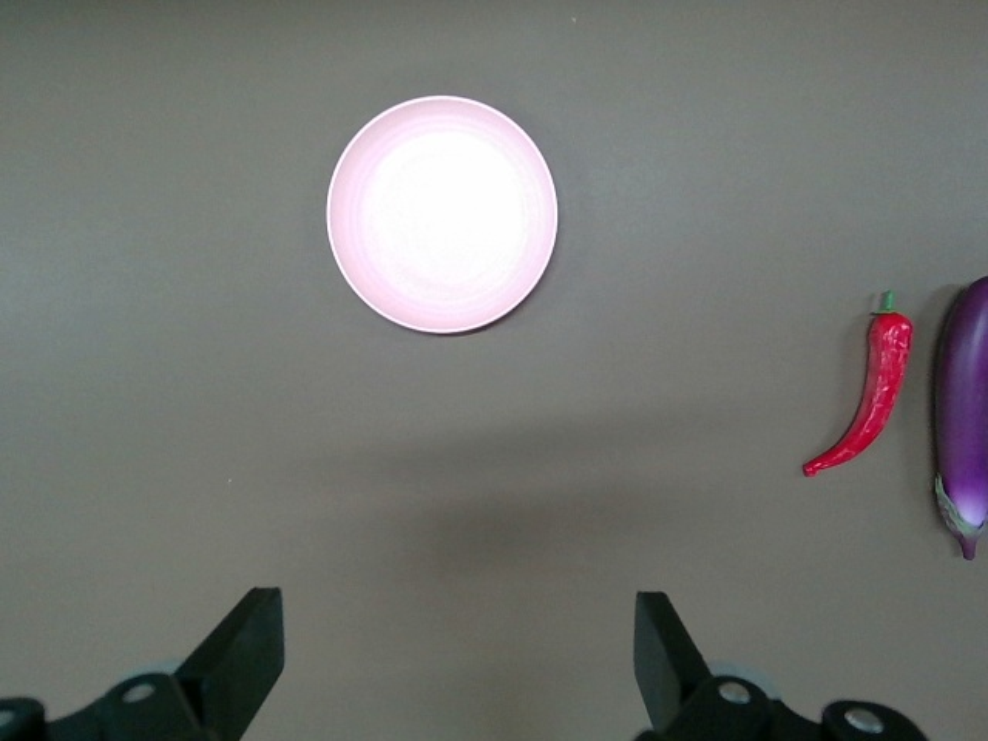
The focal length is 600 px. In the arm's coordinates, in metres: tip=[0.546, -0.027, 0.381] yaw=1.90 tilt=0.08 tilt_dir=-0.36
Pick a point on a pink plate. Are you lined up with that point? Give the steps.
Pink plate: at (443, 213)
Going straight down, the gripper lands at: (508, 382)
Error right in the image ~ -0.053 m
Error up in the image ~ 0.151 m
Image right, in the arm's axes = (cos(yaw), sin(yaw)) = (cos(1.90), sin(1.90)) = (-0.323, 0.946)
Image up, in the arm's axes = (-sin(yaw), cos(yaw)) = (-0.946, -0.323)
Move = error right * image right + error up * image up = -0.053 * (-0.323, 0.946) + 0.151 * (-0.946, -0.323) = (-0.126, -0.099) m
New position = tip + move = (0.546, -0.027) + (-0.126, -0.099) = (0.420, -0.126) m
Distance to move = sqrt((-0.126)**2 + (-0.099)**2) = 0.160 m
Lined up (within 0.02 m)? 0.160 >= 0.02, so no
